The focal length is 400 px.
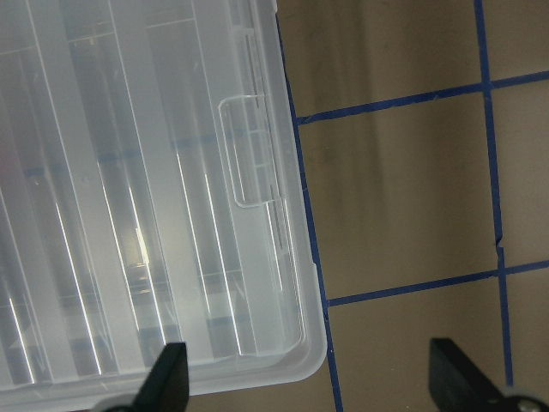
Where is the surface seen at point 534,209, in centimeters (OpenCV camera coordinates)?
(33.0, 0.4, 50.7)

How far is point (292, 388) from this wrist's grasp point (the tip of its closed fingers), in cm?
43.5

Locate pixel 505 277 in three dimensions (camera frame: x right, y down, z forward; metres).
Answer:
(0.302, 0.094, 0.524)

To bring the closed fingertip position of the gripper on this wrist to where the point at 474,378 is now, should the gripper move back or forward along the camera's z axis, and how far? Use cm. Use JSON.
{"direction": "back", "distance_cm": 4.5}

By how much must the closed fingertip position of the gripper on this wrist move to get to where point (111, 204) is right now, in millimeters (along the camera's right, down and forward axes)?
(-195, -59, 285)

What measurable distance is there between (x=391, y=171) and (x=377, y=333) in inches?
8.59

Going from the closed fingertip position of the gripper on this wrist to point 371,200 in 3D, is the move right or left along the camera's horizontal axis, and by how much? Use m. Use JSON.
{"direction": "right", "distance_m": 0.109}

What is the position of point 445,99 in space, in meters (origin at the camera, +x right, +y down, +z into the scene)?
(0.205, -0.129, 0.482)

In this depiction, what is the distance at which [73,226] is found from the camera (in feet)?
1.47

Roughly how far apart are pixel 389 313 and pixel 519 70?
1.119 ft

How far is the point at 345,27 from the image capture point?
1.529 ft

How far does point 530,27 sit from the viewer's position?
468 mm

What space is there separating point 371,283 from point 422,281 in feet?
0.22

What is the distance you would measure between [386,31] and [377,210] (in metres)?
0.21

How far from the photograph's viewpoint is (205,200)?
44.3 cm

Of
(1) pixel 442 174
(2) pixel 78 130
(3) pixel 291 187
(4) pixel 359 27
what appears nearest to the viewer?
(3) pixel 291 187

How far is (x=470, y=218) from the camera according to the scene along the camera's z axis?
1.669 ft

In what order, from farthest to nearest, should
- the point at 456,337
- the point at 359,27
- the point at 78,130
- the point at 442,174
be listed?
the point at 456,337 → the point at 442,174 → the point at 359,27 → the point at 78,130

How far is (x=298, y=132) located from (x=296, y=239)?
0.658 ft

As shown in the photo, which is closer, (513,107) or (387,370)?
(513,107)

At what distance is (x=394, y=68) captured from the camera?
0.47 metres

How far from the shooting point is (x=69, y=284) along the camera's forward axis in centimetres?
45.9

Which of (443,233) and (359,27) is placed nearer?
(359,27)

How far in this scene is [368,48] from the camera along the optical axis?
0.47 m

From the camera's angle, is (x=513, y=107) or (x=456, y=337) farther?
(x=456, y=337)

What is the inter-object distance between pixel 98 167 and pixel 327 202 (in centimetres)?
27.1

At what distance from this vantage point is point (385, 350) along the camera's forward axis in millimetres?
541
